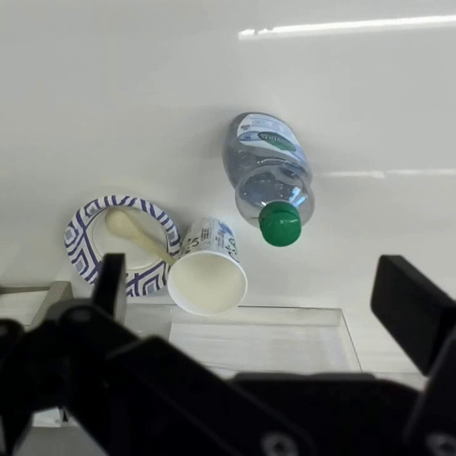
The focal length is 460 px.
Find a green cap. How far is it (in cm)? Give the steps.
Pixel: (280, 219)
Edge pixels: (276, 201), (283, 246)
Size in pixels = √((283 − 276)² + (246 − 201)²) = 46 px
Real size ≈ 3.6 cm
Distance from the camera = focal length × real size / size in pixels = 460 × 3.6 / 46 = 36.0 cm
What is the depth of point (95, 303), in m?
0.12
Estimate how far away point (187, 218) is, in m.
0.60
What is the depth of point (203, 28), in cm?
48.6
